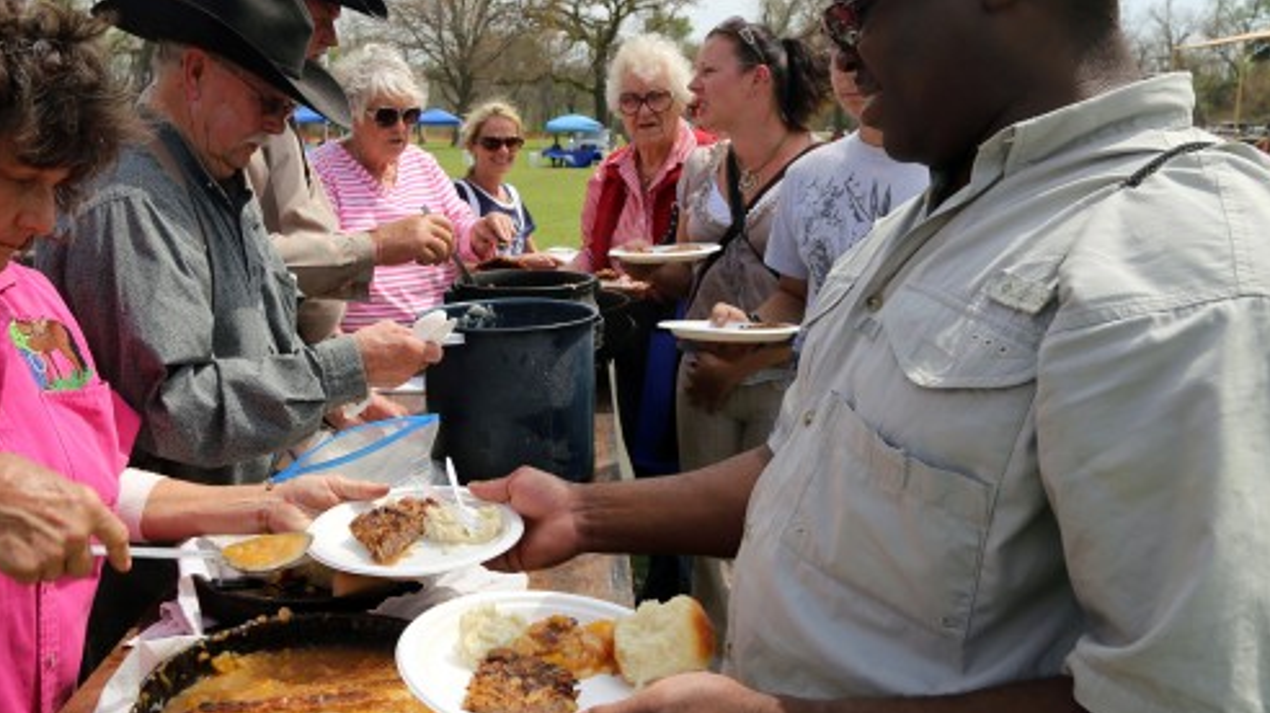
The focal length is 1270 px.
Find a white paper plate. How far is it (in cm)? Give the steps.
Pixel: (453, 670)
Opposite edges: (396, 647), (628, 693)
Span in the image = √((628 - 396)² + (693 - 647)²) = 237 px
Real span ≈ 20.3 cm
Distance from the camera = focal length · real span / span in the image = 1270 · 20.3 / 237 = 108.8 cm
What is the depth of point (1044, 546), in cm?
83.9
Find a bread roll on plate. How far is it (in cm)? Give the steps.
Pixel: (664, 641)
Opposite edges: (615, 660), (708, 623)
Span in the image = √((708 - 615)² + (660 - 623)²) = 100 px
Real span ≈ 8.4 cm
Distance from the camera = focal length · real span / span in the image = 1270 · 8.4 / 100 = 106.7 cm
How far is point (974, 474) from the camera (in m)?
0.842
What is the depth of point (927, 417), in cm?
87.3
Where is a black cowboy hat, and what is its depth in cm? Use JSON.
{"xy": [236, 21], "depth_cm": 172.0}
